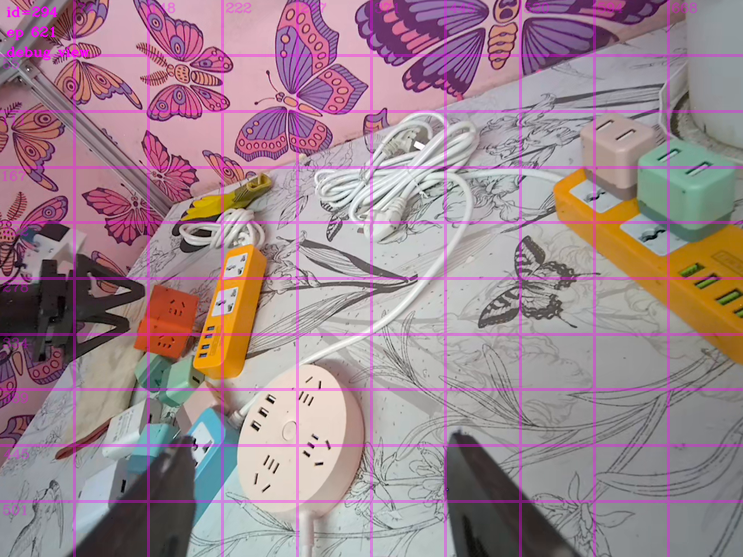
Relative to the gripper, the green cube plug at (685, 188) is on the right.
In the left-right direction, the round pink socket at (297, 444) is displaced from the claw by 1.9 centimeters to the left.
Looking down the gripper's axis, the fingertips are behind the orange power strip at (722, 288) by 11.8 centimeters.
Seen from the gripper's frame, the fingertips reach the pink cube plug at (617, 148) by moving 19.6 centimeters to the right, 3.0 centimeters up and 18.9 centimeters forward.
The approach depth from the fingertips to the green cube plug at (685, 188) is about 14.2 centimeters.
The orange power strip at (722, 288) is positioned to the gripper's right.
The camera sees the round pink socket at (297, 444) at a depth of 29.9 centimeters.
